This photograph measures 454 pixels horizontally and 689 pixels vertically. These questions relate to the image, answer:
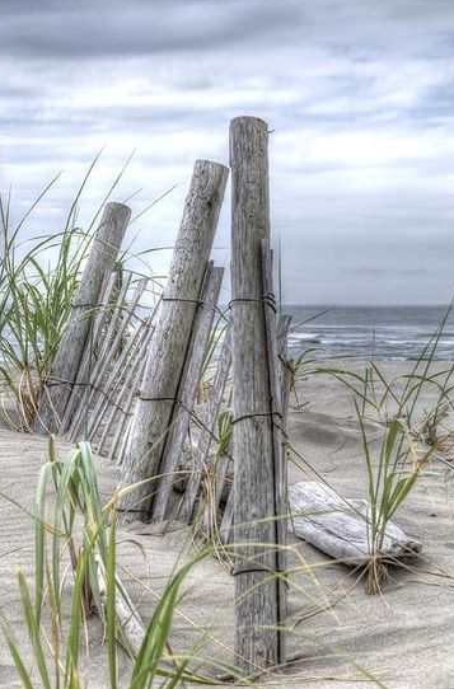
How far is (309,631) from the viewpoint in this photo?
9.67ft

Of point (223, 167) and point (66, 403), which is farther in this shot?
point (66, 403)

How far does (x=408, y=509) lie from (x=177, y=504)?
1.00m

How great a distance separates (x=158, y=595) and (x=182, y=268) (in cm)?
149

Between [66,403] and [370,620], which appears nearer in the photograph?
[370,620]

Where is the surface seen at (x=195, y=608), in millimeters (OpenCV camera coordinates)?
(-100, 831, 3042)

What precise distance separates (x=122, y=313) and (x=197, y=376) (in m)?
1.44

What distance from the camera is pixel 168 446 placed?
3.90 meters

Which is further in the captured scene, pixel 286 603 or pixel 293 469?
pixel 293 469

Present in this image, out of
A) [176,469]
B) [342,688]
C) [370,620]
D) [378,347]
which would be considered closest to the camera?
[342,688]

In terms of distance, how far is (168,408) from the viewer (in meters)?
3.95

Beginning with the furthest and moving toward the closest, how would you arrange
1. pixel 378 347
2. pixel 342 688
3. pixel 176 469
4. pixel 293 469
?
pixel 378 347 → pixel 293 469 → pixel 176 469 → pixel 342 688

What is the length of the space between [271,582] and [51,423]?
9.50 feet

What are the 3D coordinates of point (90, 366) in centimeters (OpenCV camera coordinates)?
(-73, 12, 522)

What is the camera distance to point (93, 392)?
5098 millimetres

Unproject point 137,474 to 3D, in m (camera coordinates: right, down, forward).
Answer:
(-0.36, 0.53, 3.91)

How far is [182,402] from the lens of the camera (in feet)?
12.9

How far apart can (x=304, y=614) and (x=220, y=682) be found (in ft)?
1.71

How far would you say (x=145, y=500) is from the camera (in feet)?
12.7

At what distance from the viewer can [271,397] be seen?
2770 millimetres

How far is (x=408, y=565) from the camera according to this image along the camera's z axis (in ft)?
11.4

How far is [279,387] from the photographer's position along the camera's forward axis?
2860mm

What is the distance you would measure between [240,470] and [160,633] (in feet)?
3.56
